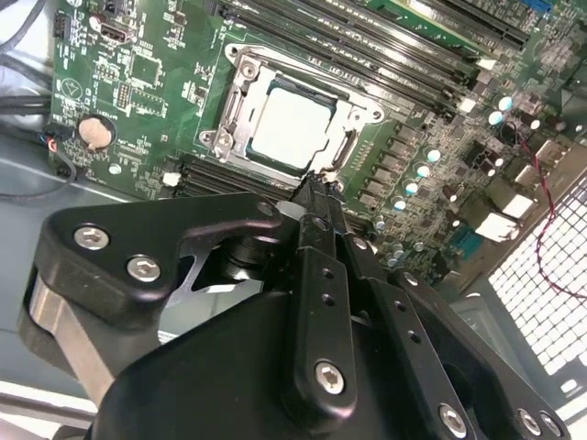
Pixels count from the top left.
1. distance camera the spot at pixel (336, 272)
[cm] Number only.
9.4
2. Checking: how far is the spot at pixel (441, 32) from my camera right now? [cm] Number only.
19.5
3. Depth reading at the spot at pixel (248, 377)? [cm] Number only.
6.3
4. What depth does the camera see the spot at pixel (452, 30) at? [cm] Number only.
19.6
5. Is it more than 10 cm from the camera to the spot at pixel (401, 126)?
Yep
